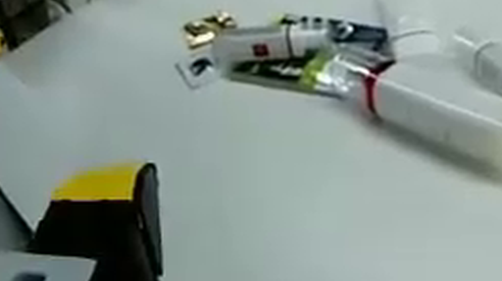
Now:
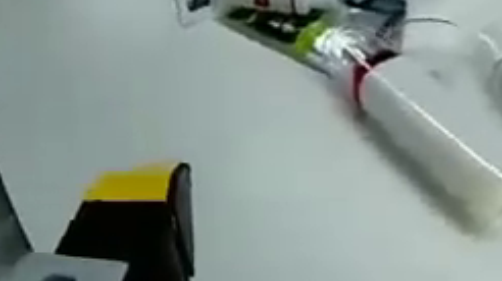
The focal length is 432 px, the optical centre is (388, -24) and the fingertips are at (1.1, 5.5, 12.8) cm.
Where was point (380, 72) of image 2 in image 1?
[386, 78]
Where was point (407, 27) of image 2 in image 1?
[394, 44]
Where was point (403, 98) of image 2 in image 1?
[412, 92]
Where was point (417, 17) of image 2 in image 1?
[401, 34]
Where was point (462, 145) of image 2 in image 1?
[472, 111]
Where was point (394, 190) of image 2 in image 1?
[420, 168]
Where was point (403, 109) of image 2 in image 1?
[415, 100]
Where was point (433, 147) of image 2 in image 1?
[449, 120]
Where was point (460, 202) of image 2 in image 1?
[484, 160]
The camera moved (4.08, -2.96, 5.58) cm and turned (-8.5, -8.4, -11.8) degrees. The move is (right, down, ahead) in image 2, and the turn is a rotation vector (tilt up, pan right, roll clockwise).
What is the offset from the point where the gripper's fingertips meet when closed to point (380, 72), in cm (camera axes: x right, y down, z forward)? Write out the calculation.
In image 1: (386, 78)
Lens distortion: small
Corrected for the turn = (386, 78) rotated by (8.5, 8.4, 11.8) degrees = (435, 17)
Disparity in x = 435 − 380 = 55 px
Pixels from centre = 435 − 388 = 47 px
Depth = (focal length × move right − pixels from centre × move ahead) ÷ disparity = (432 × 4.08 − 47 × 5.58) ÷ 55 = (1762.56 − 262.26) ÷ 55 = 1500.3 ÷ 55 = 27.3 cm
Right of the camera = (x − centre x) × depth ÷ focal length = (380 − 388) × 27.3 ÷ 432 = -0.5 cm
Down from the camera = (y − centre y) × depth ÷ focal length = (72 − (-24)) × 27.3 ÷ 432 = 6.1 cm
From the fingertips = (right, down, depth) − fingertips = (-0.5, 6.1, 27.3) − (1.1, 5.5, 12.8) = (-1.6, 0.6, 14.5) cm
Between the fingers? no
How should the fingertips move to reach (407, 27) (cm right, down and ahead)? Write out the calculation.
In image 1: (394, 44)
Lens distortion: small
Corrected for the turn = (394, 44) rotated by (8.5, 8.4, 11.8) degrees = (450, -14)
Disparity in x = 450 − 407 = 43 px
Pixels from centre = 450 − 388 = 62 px
Depth = (focal length × move right − pixels from centre × move ahead) ÷ disparity = (432 × 4.08 − 62 × 5.58) ÷ 43 = (1762.56 − 345.96) ÷ 43 = 1416.6 ÷ 43 = 32.9 cm
Right of the camera = (x − centre x) × depth ÷ focal length = (407 − 388) × 32.9 ÷ 432 = 1.4 cm
Down from the camera = (y − centre y) × depth ÷ focal length = (27 − (-24)) × 32.9 ÷ 432 = 3.9 cm
From the fingertips = (right, down, depth) − fingertips = (1.4, 3.9, 32.9) − (1.1, 5.5, 12.8) = (0.3, -1.6, 20.1) cm
Between the fingers? no
